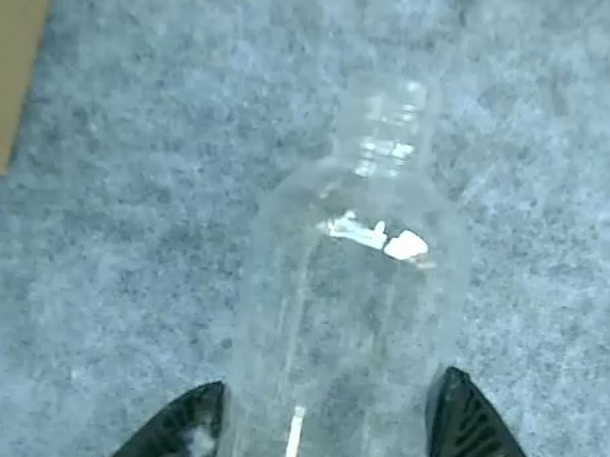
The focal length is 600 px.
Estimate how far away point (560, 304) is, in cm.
13.7
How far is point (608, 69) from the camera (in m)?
0.13
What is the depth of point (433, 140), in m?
0.13
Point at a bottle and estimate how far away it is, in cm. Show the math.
Location: (347, 314)
Edge pixels: (240, 328), (443, 362)
Size in the image = sqrt((443 - 240)^2 + (362 - 328)^2) = 206 px
Actual size: about 4.5 cm
Distance = focal length * actual size / size in the image = 600 * 4.5 / 206 = 13.1 cm
